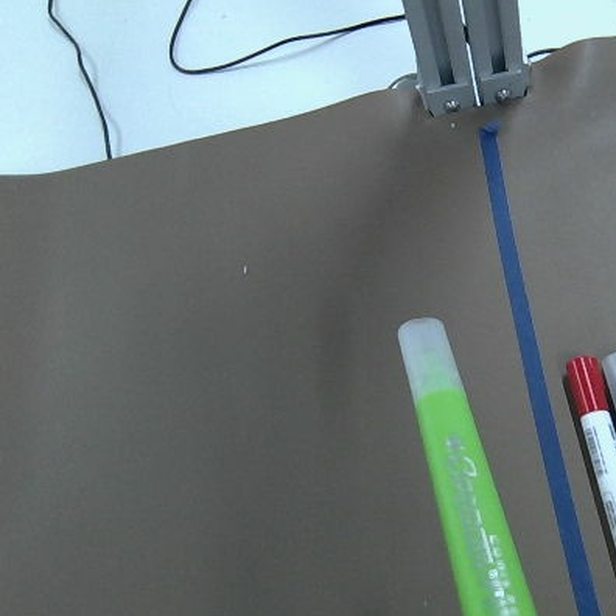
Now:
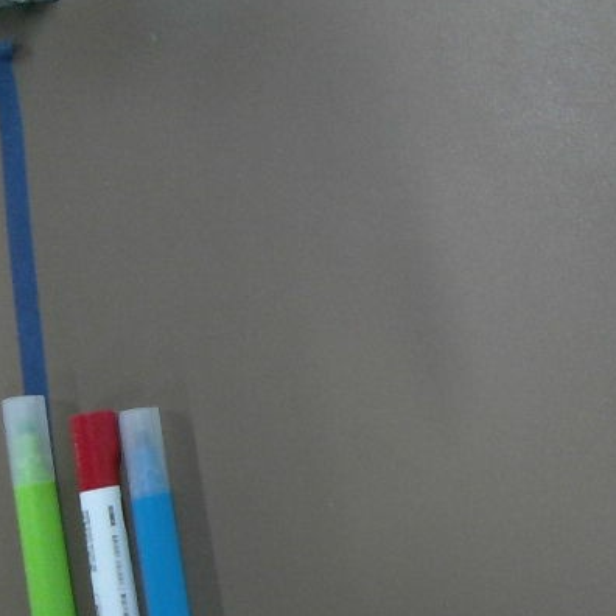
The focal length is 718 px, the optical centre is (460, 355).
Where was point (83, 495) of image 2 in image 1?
[587, 416]
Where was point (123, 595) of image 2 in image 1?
out of view
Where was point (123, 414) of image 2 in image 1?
[604, 359]
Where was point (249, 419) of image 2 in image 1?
out of view
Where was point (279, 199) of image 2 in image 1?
out of view
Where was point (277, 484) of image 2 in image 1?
out of view
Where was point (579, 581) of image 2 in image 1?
out of view
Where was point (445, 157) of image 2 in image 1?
out of view
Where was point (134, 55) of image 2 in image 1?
[579, 125]
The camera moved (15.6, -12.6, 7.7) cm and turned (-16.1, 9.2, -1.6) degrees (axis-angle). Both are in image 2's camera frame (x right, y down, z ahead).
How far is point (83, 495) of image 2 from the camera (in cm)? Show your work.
In image 1: (587, 416)
Lens distortion: small
Without the rotation = (587, 416) rotated by (16.1, -9.2, 1.6) degrees = (472, 214)
Shift in x = 472 - 83 = 389 px
Pixels from centre = 472 - 460 = 12 px
Depth = (focal length * move right - pixels from centre * move ahead) / shift = (718 * 15.6 - 12 * 7.7) / 389 = (11200.8 - 92.4) / 389 = 11108.4 / 389 = 28.6 cm
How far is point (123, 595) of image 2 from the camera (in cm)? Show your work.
In image 1: out of view, so can't triangulate
Depth by eye ~ 28.1 cm
